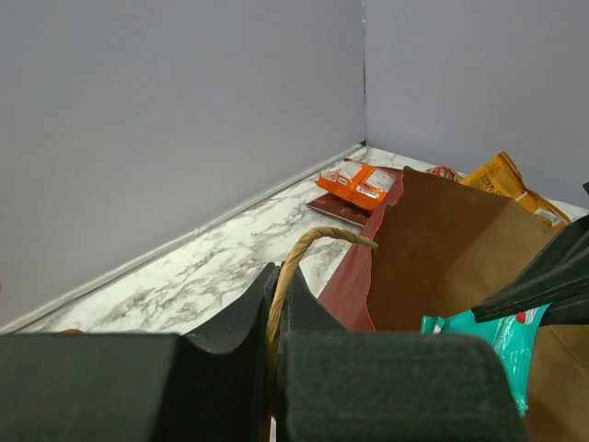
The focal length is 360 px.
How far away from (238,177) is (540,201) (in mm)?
585

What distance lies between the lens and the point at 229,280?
2.017ft

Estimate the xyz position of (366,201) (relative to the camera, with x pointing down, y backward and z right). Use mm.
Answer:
(-44, -646, 123)

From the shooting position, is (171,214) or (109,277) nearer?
(109,277)

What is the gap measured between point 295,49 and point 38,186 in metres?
0.556

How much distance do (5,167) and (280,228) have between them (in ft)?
1.466

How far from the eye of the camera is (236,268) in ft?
2.092

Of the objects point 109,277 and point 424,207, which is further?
point 109,277

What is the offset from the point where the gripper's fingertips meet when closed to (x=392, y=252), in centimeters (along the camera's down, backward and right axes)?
(0.2, -12.4, 7.9)

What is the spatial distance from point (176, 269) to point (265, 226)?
19.2cm

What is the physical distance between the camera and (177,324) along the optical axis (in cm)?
54.7

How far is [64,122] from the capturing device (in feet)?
1.770

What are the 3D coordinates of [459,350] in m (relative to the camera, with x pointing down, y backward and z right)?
(0.011, -0.032, 0.015)

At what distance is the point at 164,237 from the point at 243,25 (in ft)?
1.429

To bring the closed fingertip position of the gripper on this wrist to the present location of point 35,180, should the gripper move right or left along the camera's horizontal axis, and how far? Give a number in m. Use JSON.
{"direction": "left", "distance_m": 0.391}

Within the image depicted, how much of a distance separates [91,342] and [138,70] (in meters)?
0.655

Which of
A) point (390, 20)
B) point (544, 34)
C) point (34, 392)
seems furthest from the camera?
point (390, 20)

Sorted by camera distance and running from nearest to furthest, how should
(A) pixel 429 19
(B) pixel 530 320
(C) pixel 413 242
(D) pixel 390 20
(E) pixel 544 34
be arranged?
(B) pixel 530 320 → (C) pixel 413 242 → (E) pixel 544 34 → (A) pixel 429 19 → (D) pixel 390 20

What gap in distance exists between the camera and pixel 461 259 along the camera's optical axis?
28.5cm

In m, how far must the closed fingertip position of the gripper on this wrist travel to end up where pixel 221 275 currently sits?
0.498

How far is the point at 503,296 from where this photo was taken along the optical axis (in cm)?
16.1

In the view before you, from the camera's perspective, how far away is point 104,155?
59.3 centimetres

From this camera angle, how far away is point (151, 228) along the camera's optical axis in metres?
0.698

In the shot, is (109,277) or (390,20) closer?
(109,277)

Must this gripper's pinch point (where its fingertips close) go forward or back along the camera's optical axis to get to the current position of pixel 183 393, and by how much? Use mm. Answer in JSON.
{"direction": "back", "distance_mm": 115}

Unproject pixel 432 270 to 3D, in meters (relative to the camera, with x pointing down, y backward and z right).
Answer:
(0.035, -0.284, 0.106)

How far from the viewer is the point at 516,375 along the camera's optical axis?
13.7 cm
